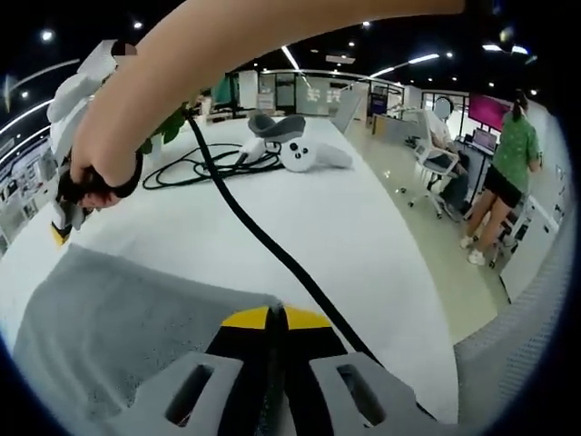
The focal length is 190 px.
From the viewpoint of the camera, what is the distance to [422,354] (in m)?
0.083

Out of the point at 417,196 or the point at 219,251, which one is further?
the point at 417,196

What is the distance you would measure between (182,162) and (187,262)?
363 millimetres

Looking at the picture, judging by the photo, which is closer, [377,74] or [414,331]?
[414,331]

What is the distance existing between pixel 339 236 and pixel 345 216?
0.040m

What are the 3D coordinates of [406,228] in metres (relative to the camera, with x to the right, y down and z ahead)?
(0.149, 0.009, 0.202)

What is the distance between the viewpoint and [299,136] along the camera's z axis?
1.558 feet

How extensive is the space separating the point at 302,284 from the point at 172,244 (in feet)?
0.463

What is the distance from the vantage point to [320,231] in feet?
0.659

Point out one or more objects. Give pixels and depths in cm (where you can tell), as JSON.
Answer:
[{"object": "white table", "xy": [300, 218], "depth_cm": 21.9}, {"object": "black cable", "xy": [267, 241]}, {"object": "grey towel", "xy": [118, 331]}]

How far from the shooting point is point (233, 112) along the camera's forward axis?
1.489m

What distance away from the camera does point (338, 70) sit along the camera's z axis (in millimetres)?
4561

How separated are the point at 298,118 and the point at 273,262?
16.02 inches

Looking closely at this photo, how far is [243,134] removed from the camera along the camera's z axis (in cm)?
67.8

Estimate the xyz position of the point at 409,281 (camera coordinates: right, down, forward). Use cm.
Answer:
(11.3, 5.4, 14.0)

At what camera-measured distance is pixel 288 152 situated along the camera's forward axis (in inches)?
13.05

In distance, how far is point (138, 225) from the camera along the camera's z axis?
0.207m

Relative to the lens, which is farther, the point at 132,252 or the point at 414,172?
the point at 414,172
